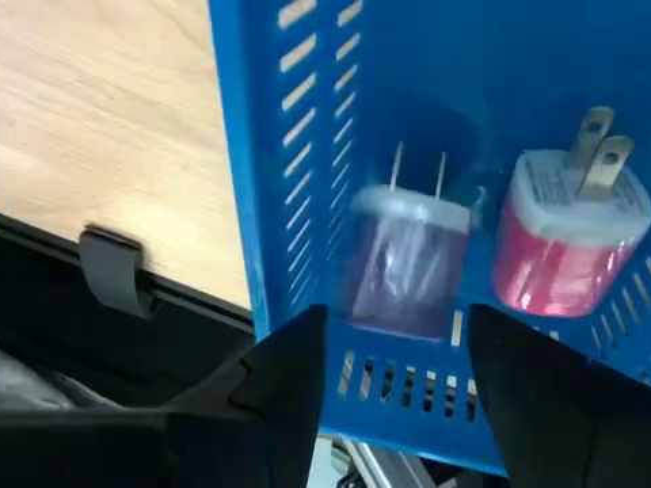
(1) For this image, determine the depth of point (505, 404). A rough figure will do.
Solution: Roughly 0.08 metres.
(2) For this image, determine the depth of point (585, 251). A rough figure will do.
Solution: Roughly 0.11 metres.
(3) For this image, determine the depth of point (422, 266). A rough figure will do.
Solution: Roughly 0.11 metres.
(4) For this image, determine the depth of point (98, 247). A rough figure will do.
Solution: Roughly 0.20 metres.
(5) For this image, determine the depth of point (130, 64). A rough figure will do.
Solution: Roughly 0.13 metres.
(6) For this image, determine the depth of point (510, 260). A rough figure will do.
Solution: Roughly 0.12 metres.
